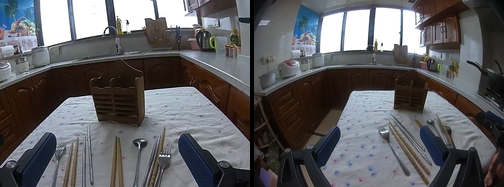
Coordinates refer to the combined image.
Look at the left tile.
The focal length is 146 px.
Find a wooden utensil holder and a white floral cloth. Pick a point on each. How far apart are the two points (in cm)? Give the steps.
Wooden utensil holder: at (119, 99), depth ≈ 37.7 cm
White floral cloth: at (185, 118), depth ≈ 36.7 cm
Offset in the image plane ≈ 19.1 cm
Depth offset = 37.7 - 36.7 = 1.0 cm
Distance = √(offset in the image plane² + depth offset²) = √(19.1² + 1.0²) = 19.1 cm
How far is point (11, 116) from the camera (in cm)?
92.1
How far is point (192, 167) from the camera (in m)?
0.079
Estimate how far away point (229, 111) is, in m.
0.402
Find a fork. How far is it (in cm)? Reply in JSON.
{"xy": [55, 172], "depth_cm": 24.0}
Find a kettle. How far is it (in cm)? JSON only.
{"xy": [204, 41], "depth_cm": 116.2}
